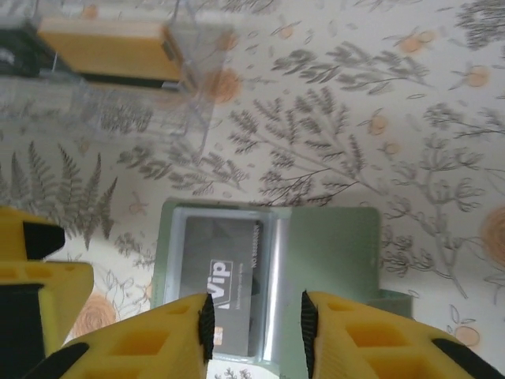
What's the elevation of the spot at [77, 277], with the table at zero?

0.091 m

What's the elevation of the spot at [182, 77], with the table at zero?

0.046 m

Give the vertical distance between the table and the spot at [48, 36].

0.073 m

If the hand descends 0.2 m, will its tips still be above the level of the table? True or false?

false

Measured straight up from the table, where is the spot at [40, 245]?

0.062 m

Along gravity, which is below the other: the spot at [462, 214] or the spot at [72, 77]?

the spot at [462, 214]

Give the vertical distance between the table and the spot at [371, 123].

0.000 m

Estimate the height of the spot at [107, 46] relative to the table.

0.070 m

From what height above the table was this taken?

0.213 m

